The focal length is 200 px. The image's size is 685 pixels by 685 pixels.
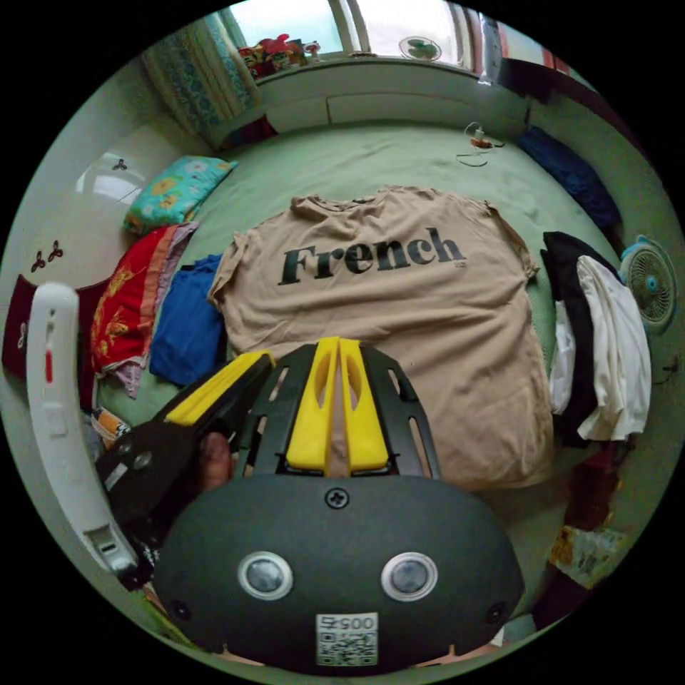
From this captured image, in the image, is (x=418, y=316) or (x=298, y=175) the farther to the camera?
(x=298, y=175)

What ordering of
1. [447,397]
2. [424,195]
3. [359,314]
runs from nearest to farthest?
[447,397]
[359,314]
[424,195]

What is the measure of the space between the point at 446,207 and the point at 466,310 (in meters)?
0.29

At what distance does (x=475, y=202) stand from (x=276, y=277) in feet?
1.81

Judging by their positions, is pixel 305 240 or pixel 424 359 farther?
pixel 305 240

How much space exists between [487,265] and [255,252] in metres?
0.53

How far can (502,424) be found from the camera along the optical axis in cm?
25.5

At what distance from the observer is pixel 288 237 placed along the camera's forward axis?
17.01 inches

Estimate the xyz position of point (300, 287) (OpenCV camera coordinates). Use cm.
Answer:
(-8.9, -11.9, 38.6)

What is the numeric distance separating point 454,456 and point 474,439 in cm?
4.2

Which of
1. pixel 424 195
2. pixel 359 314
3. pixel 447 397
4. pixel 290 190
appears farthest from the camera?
pixel 290 190

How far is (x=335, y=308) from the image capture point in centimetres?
36.3

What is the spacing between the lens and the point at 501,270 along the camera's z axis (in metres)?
0.32

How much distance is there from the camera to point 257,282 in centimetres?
40.3

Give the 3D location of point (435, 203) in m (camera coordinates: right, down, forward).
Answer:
(0.232, -0.365, 0.400)

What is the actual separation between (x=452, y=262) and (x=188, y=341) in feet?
1.96

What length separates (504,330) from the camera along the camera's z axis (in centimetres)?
29.3

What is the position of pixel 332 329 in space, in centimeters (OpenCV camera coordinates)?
(-2.2, -3.0, 35.3)

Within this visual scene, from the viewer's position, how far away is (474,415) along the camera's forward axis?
0.27 metres

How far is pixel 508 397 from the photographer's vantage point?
10.43 inches

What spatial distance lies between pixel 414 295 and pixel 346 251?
0.539ft

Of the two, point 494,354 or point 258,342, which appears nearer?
point 494,354

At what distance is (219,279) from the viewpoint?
35.3 cm
